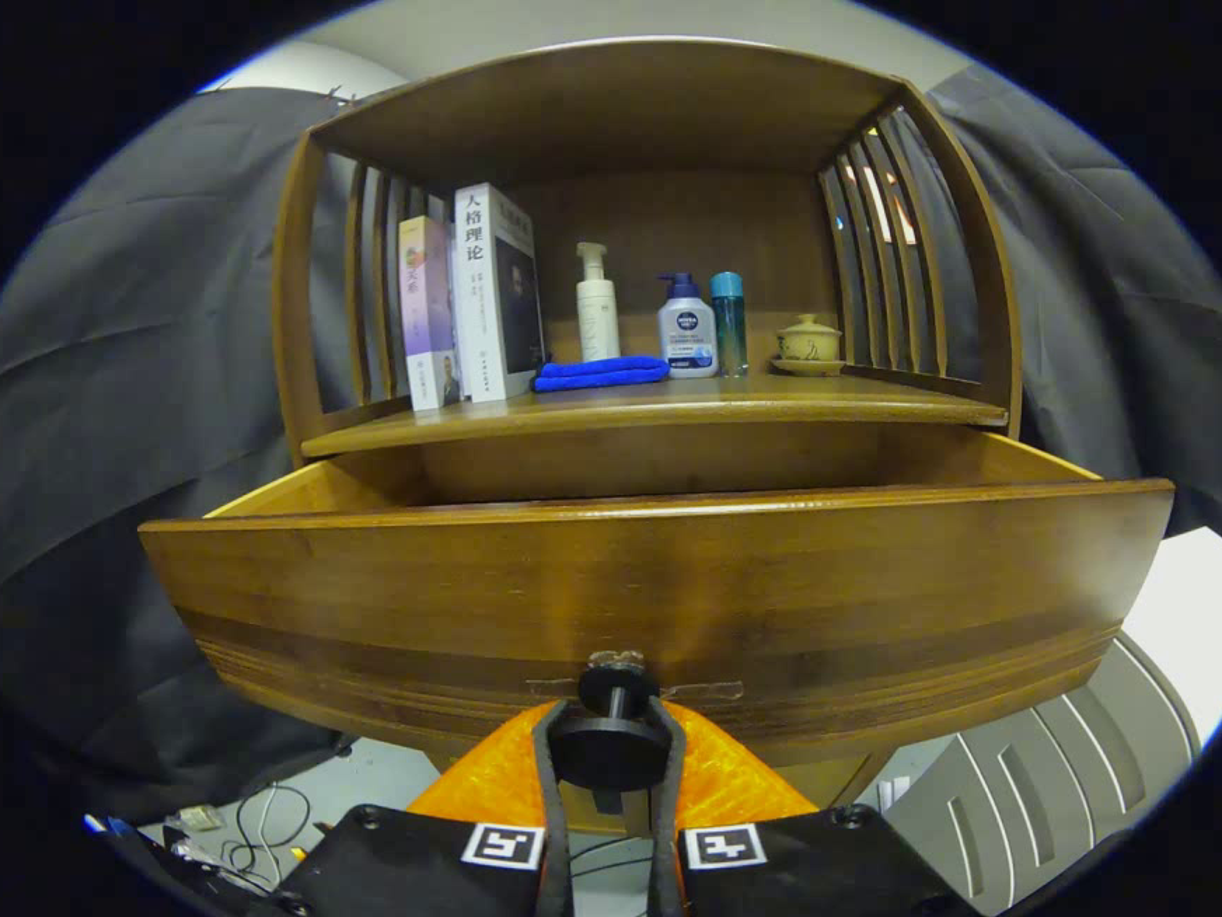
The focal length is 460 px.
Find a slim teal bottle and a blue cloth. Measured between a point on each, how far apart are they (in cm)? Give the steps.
Slim teal bottle: at (723, 285), depth ≈ 43.7 cm
Blue cloth: at (617, 369), depth ≈ 43.4 cm
Offset in the image plane ≈ 17.3 cm
Depth offset = 43.7 − 43.4 = 0.3 cm
Straight-line distance = √(offset in the image plane² + depth offset²) = √(17.3² + 0.3²) = 17.3 cm
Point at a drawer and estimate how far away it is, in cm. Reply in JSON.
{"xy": [866, 579], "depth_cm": 11.6}
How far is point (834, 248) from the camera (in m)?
0.47
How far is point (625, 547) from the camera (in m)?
0.12
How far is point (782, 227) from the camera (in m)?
0.47
